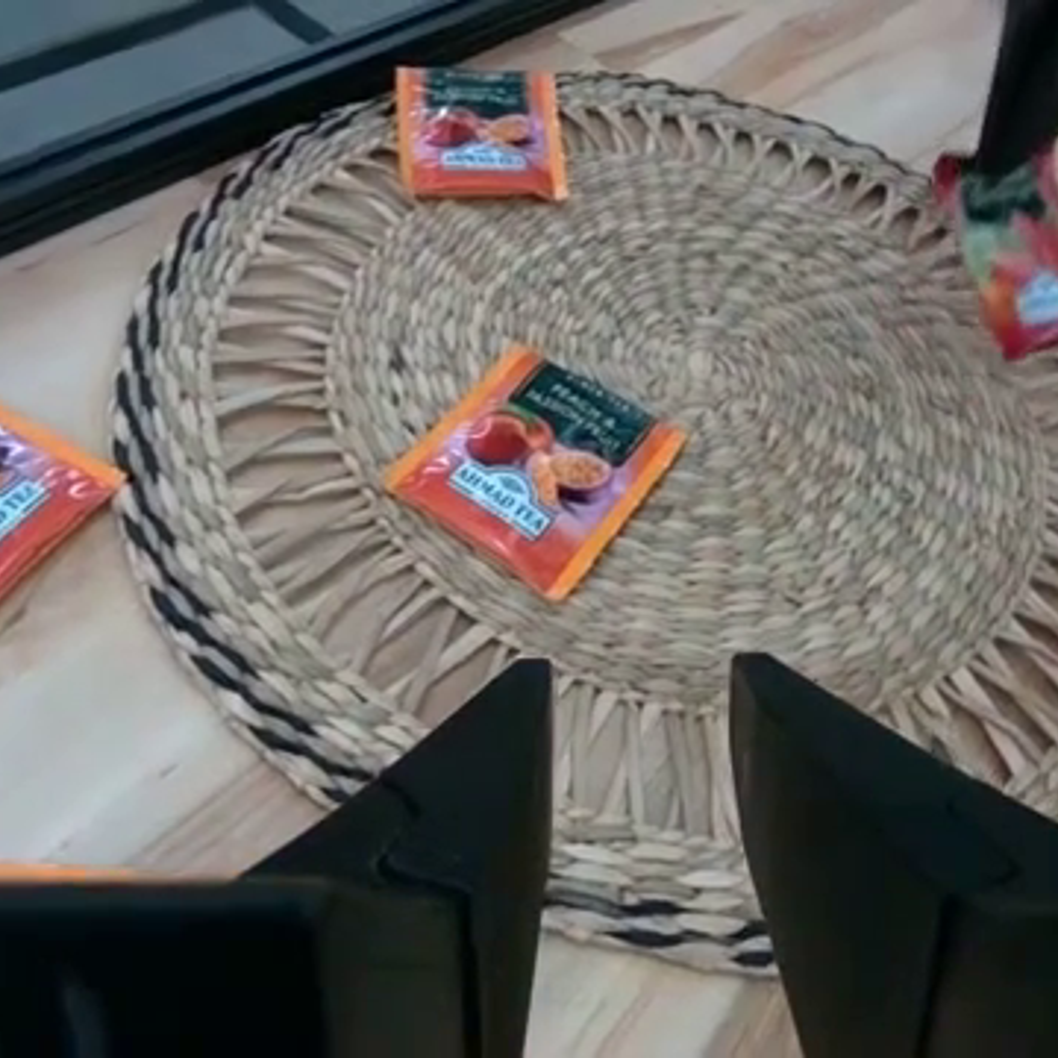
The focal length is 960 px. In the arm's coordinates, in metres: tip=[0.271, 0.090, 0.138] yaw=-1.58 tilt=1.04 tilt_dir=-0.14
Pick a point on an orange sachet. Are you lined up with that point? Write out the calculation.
Orange sachet: pixel (545, 456)
Going straight down, the gripper lands at: (483, 993)
Gap right in the picture ≈ 0.010 m
Gap up in the picture ≈ 0.150 m
Picture right, in the arm's axes = (cos(yaw), sin(yaw)) = (cos(-1.58), sin(-1.58)) = (-0.009, -1.000)
Picture up, in the arm's axes = (-sin(yaw), cos(yaw)) = (1.000, -0.009)
Move = gap right × picture right + gap up × picture up = 0.010 × (-0.009, -1.000) + 0.150 × (1.000, -0.009) = (0.150, -0.011) m
Target = tip + move = (0.271, 0.090) + (0.150, -0.011) = (0.421, 0.079) m
Length of the move = √(0.150² + (-0.011)²) = 0.150 m
Lined up (within 0.02 m)? 0.150 ≥ 0.02, so no
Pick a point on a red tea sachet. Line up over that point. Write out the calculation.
Red tea sachet: pixel (480, 121)
Going straight down, the gripper lands at: (483, 993)
Gap right in the picture ≈ -0.022 m
Gap up in the picture ≈ 0.319 m
Picture right, in the arm's axes = (cos(yaw), sin(yaw)) = (cos(-1.58), sin(-1.58)) = (-0.009, -1.000)
Picture up, in the arm's axes = (-sin(yaw), cos(yaw)) = (1.000, -0.009)
Move = gap right × picture right + gap up × picture up = -0.022 × (-0.009, -1.000) + 0.319 × (1.000, -0.009) = (0.319, 0.019) m
Target = tip + move = (0.271, 0.090) + (0.319, 0.019) = (0.590, 0.109) m
Length of the move = √(0.319² + 0.019²) = 0.320 m
Lined up to begin with (within 0.02 m)? 0.320 ≥ 0.02, so no
